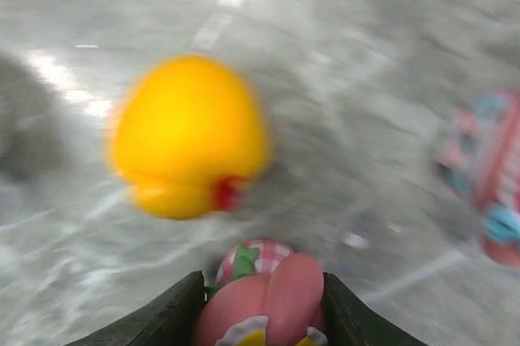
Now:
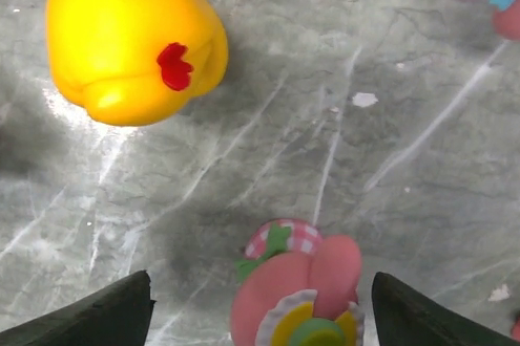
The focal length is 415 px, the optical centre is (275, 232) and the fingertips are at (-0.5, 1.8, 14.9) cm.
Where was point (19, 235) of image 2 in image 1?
out of view
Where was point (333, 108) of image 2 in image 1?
[329, 238]
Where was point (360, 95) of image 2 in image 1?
[356, 237]
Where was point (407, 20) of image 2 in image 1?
[413, 193]
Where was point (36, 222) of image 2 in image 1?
[8, 228]
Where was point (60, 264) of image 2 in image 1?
[12, 275]
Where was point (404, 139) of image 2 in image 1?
[376, 285]
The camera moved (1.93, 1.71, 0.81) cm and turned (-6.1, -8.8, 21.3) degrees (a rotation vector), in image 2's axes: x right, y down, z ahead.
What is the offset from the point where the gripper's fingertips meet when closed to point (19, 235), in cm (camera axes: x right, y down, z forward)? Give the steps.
In image 1: out of view, so can't triangulate
Depth by eye ≈ 15.6 cm
Right of the camera ≈ -9.8 cm
Down from the camera ≈ 0.1 cm
From the fingertips = (right, down, depth) − fingertips = (-9.8, 0.1, 15.6) − (-0.5, 1.8, 14.9) = (-9.3, -1.7, 0.7) cm
If I closed now, would that point be between the fingertips? no
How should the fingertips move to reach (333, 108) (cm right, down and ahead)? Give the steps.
In image 1: (329, 238)
Lens distortion: small
Corrected for the turn = (329, 238) rotated by (6.1, 8.8, -21.3) degrees = (385, 161)
Disparity in y = 161 − 108 = 53 px
Pixels from centre = 161 − 232 = -71 px
Depth = (focal length × move down − pixels from centre × move ahead) / disparity = (415 × 1.71 − (-71) × 0.81) / 53 = (709.65 − (-57.51)) / 53 = 767.16 / 53 = 14.5 cm
Right of the camera = (x − centre x) × depth / focal length = (333 − 275) × 14.5 / 415 = 2.0 cm
Down from the camera = (y − centre y) × depth / focal length = (108 − 232) × 14.5 / 415 = -4.3 cm
From the fingertips = (right, down, depth) − fingertips = (2.0, -4.3, 14.5) − (-0.5, 1.8, 14.9) = (2.5, -6.1, -0.4) cm
If I closed now, would that point be between the fingertips? no
